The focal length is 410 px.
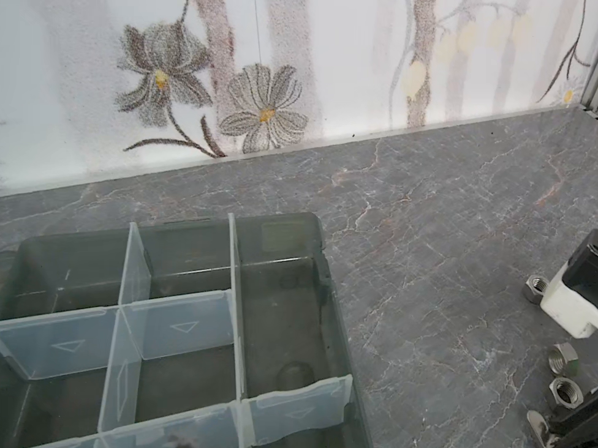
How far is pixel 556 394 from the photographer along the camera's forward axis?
10.07 inches

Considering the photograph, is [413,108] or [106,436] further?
[413,108]

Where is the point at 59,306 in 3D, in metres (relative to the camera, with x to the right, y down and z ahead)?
(-0.159, 0.054, 0.337)

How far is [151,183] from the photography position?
444mm

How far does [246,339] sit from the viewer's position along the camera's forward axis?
314 mm

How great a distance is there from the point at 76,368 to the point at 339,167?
287mm

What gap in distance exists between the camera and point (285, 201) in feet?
1.397

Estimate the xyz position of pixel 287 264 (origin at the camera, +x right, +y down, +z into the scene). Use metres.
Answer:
(-0.006, 0.033, 0.362)

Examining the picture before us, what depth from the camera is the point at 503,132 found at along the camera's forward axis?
1.740 feet

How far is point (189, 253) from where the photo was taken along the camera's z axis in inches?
13.64

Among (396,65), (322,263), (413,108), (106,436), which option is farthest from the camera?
(413,108)

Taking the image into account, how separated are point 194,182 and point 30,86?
146 mm

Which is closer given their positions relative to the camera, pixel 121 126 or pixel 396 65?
pixel 121 126

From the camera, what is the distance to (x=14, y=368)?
0.945ft

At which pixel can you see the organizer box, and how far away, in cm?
[333,313], 28.4 cm

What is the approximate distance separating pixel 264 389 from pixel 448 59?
0.455 m

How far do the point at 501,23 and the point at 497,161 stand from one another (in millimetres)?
193

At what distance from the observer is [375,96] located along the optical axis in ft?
1.731
